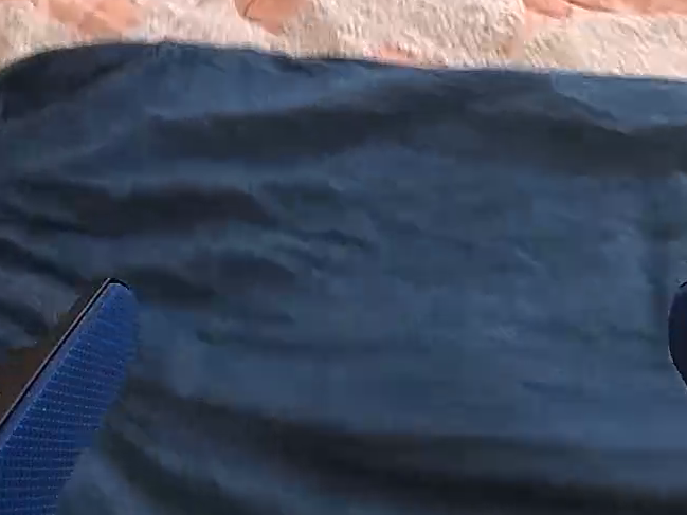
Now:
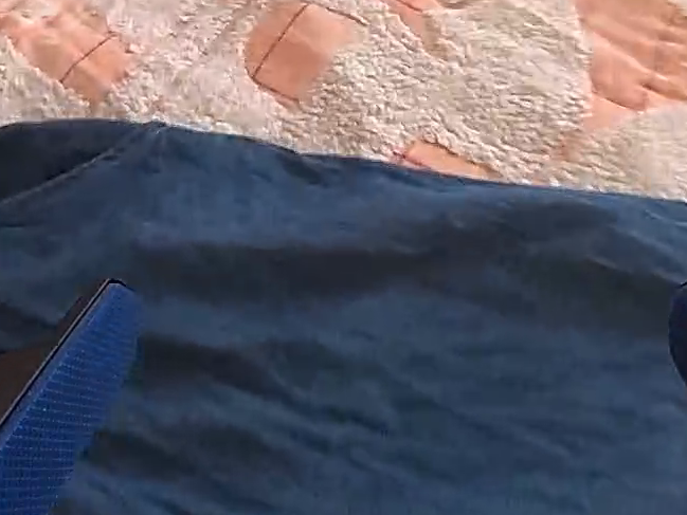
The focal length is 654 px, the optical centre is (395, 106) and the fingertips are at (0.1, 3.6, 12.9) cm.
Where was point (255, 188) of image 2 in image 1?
[255, 80]
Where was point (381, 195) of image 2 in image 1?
[359, 77]
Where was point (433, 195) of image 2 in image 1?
[401, 76]
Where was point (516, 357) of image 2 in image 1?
[482, 189]
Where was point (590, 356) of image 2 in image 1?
[545, 186]
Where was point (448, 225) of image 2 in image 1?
[414, 92]
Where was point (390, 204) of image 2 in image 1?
[366, 82]
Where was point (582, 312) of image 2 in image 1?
[532, 153]
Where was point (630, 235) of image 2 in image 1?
[566, 95]
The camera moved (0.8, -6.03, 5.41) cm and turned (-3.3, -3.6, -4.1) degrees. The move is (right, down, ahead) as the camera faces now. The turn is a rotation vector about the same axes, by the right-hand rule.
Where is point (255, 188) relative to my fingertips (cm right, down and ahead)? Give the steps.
Same point in image 1: (255, 80)
Lens distortion: small
With the camera's turn undone = (255, 80) rotated by (3.3, 3.6, 4.1) degrees = (300, 34)
Disparity in y = 34 − 188 = -154 px
Pixels from centre = 34 − 106 = -72 px
Depth = (focal length × move down − pixels from centre × move ahead) ÷ disparity = (654 × (-6.03) − (-72) × 5.41) ÷ (-154) = (-3943.62 − (-389.52)) ÷ (-154) = -3554.1 ÷ (-154) = 23.1 cm
Right of the camera ≈ -5.1 cm
Down from the camera ≈ 3.0 cm
From the fingertips = (right, down, depth) − fingertips = (-5.1, 3.0, 23.1) − (0.1, 3.6, 12.9) = (-5.2, -0.6, 10.2) cm
Between the fingers? no
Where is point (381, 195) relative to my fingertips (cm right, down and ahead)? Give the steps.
Same point in image 1: (359, 77)
Lens distortion: small
With the camera's turn undone = (359, 77) rotated by (3.3, 3.6, 4.1) degrees = (404, 38)
Disparity in y = 38 − 195 = -157 px
Pixels from centre = 38 − 106 = -68 px
Depth = (focal length × move down − pixels from centre × move ahead) ÷ disparity = (654 × (-6.03) − (-68) × 5.41) ÷ (-157) = (-3943.62 − (-367.88)) ÷ (-157) = -3575.74 ÷ (-157) = 22.8 cm
Right of the camera = (x − centre x) × depth ÷ focal length = (381 − 395) × 22.8 ÷ 654 = -0.5 cm
Down from the camera = (y − centre y) × depth ÷ focal length = (195 − 106) × 22.8 ÷ 654 = 3.1 cm
From the fingertips = (right, down, depth) − fingertips = (-0.5, 3.1, 22.8) − (0.1, 3.6, 12.9) = (-0.6, -0.5, 9.9) cm
Between the fingers? no
